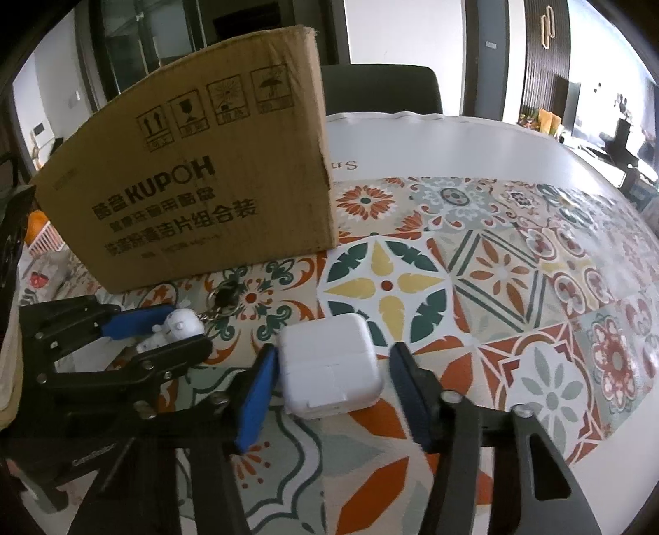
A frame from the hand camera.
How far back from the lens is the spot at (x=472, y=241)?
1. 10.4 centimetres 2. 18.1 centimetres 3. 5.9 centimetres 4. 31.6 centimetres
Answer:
2. 18.1 centimetres
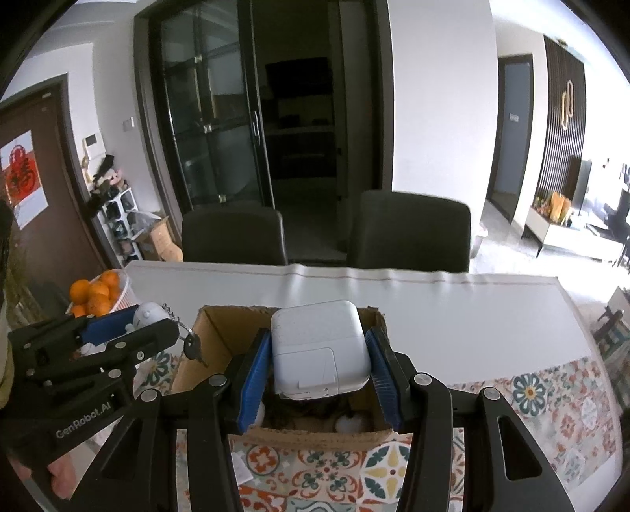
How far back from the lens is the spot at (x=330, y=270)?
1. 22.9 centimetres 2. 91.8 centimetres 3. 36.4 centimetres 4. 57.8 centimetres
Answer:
4. 57.8 centimetres
